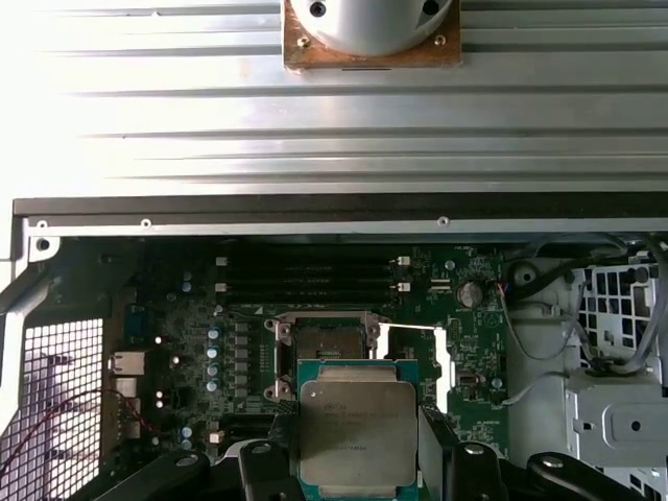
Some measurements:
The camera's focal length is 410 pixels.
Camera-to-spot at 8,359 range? about 204 millimeters
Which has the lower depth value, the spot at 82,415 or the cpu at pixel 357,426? the cpu at pixel 357,426
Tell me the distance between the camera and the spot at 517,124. about 366 millimeters
